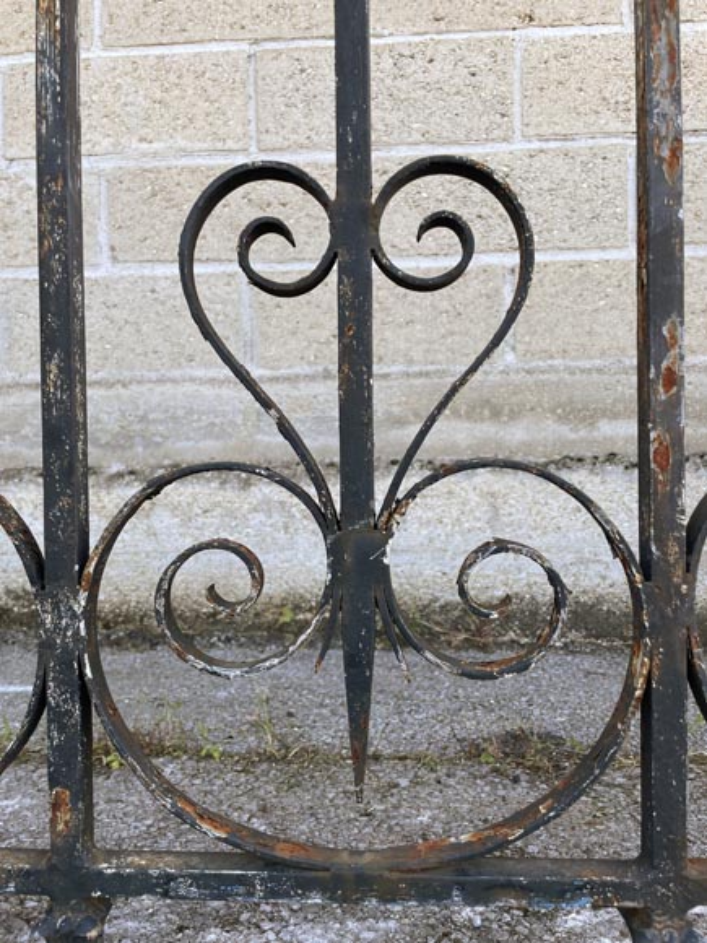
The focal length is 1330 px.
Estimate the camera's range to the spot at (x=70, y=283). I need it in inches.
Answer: 41.8in
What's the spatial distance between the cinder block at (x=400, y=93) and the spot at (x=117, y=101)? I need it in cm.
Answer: 44.9cm
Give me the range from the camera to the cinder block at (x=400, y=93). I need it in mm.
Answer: 2069mm
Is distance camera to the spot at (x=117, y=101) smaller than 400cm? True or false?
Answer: true
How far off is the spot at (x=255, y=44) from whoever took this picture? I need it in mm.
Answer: 2082mm
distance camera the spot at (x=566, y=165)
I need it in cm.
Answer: 207.5cm
